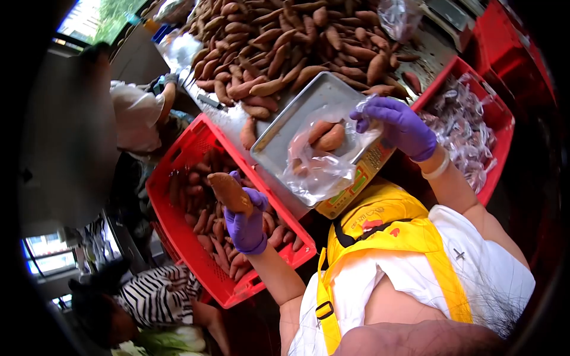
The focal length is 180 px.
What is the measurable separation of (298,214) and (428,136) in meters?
0.476

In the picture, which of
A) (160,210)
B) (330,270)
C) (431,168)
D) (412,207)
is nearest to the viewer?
(330,270)

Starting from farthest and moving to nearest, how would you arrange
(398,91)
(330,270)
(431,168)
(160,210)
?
1. (160,210)
2. (398,91)
3. (431,168)
4. (330,270)

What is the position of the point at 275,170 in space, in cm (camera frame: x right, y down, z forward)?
(-5.5, -2.2, 51.3)

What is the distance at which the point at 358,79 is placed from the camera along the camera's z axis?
54.6 centimetres

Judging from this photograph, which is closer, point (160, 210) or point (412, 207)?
point (412, 207)

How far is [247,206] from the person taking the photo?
277mm

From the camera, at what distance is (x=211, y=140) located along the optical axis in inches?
26.10

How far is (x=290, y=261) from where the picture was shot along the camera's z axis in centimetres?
52.1

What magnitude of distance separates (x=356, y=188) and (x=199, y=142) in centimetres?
63.9

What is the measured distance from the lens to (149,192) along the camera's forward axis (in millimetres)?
605

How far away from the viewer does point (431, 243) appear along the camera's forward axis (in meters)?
0.173

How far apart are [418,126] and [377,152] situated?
0.298 m

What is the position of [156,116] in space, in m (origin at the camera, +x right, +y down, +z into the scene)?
(-0.527, -0.235, 0.519)

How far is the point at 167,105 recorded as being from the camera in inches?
22.41

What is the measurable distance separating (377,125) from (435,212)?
18.6cm

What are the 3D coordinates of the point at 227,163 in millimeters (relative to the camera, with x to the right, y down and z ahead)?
(-296, -65, 758)

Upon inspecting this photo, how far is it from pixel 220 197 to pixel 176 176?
0.580 meters

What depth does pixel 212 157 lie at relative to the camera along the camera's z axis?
2.439 feet

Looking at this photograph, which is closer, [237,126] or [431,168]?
[431,168]

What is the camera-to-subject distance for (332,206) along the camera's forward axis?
1.750 feet

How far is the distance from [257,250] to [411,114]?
0.381m

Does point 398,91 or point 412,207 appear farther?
point 398,91
